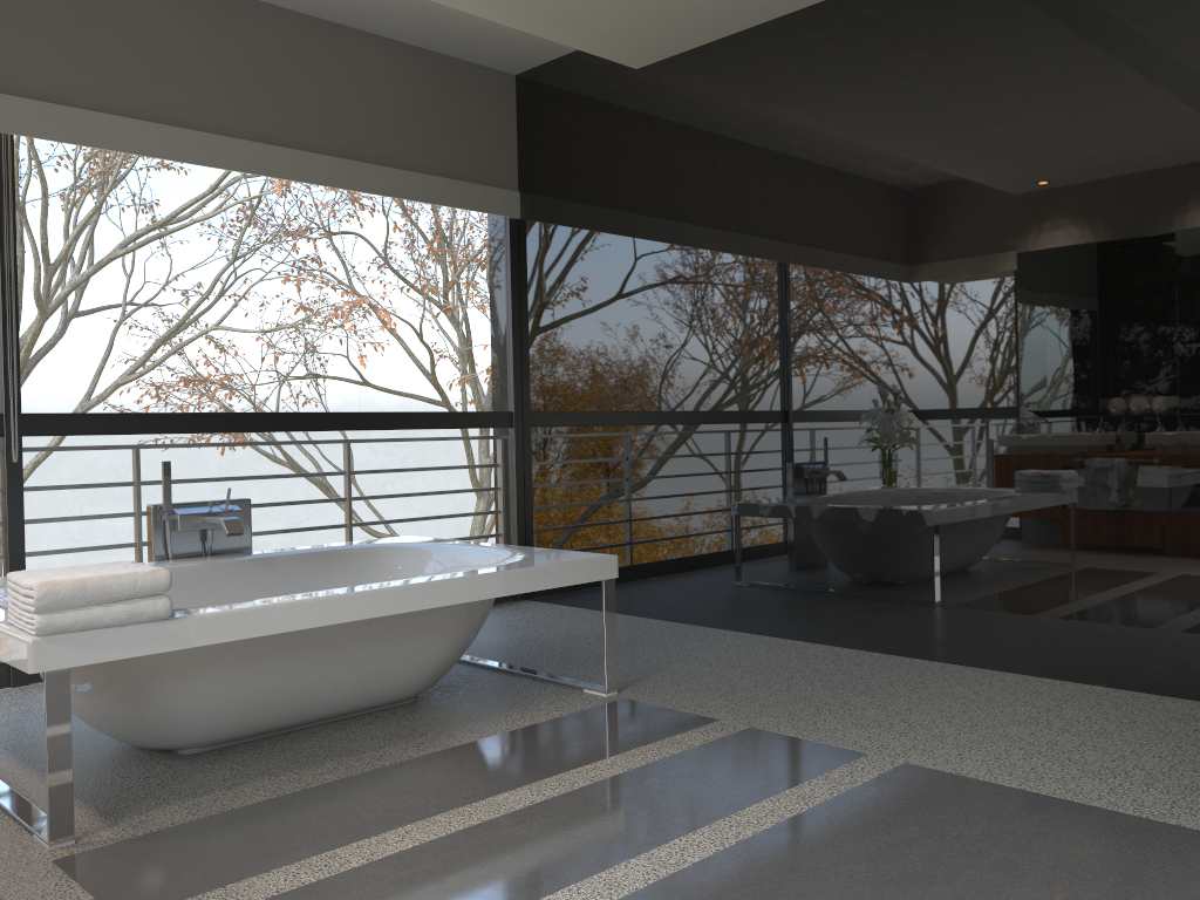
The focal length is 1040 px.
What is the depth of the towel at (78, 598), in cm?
262.8
